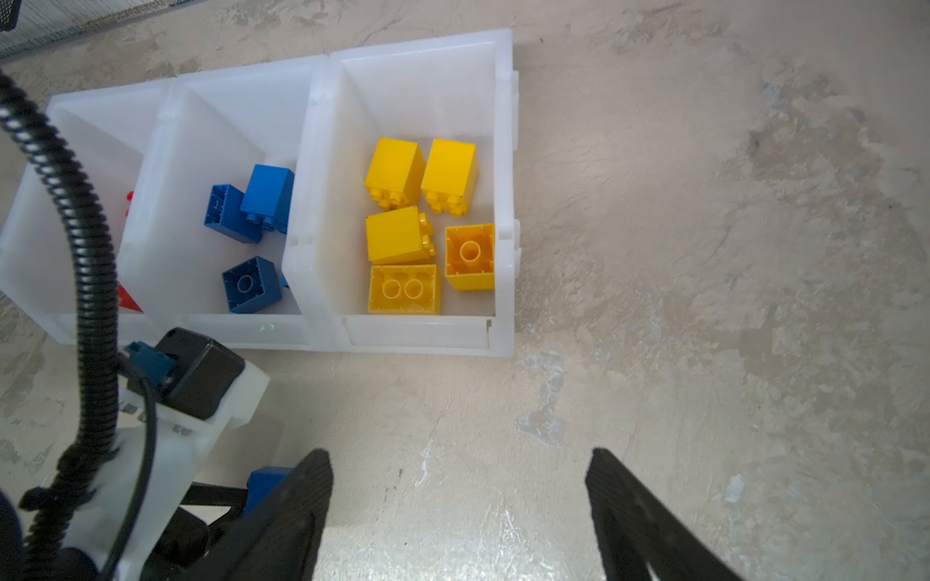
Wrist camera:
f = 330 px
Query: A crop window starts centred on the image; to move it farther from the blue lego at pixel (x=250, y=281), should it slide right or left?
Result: Right.
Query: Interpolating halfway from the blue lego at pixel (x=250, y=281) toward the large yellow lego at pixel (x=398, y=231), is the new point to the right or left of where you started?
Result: Right.
